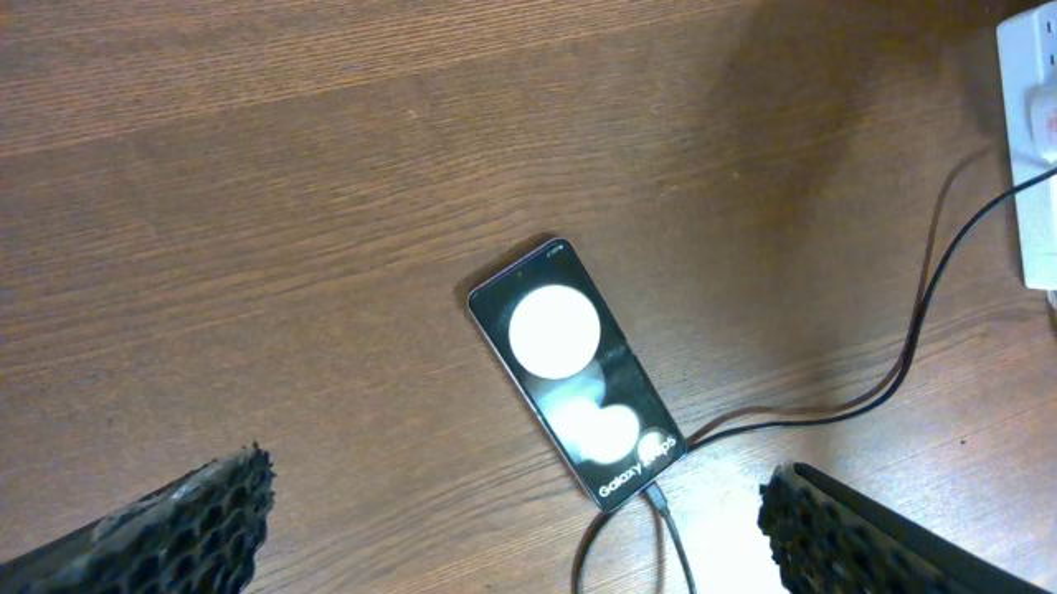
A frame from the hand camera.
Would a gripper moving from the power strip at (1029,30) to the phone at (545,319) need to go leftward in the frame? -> yes
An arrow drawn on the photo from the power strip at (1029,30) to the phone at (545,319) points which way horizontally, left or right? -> left
